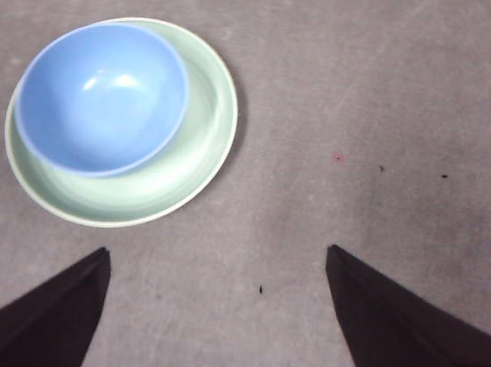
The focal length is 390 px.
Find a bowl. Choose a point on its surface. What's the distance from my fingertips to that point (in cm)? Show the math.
Where the fingertips would meet: pixel (221, 259), depth ≈ 12.3 cm
Bowl: pixel (101, 95), depth ≈ 37.3 cm
Ahead = object depth - fingertip depth = 37.3 - 12.3 = 25.0 cm
Right of the fingertips ≈ -11.1 cm
Down from the fingertips ≈ -9.5 cm
Distance = sqrt(ahead^2 + right^2 + down^2) = sqrt(25.0^2 + (-11.1)^2 + (-9.5)^2) = 29.0 cm
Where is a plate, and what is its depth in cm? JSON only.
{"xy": [201, 144], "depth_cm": 35.2}
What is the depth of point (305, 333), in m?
0.304
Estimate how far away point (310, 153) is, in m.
0.354
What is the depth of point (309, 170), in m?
0.348
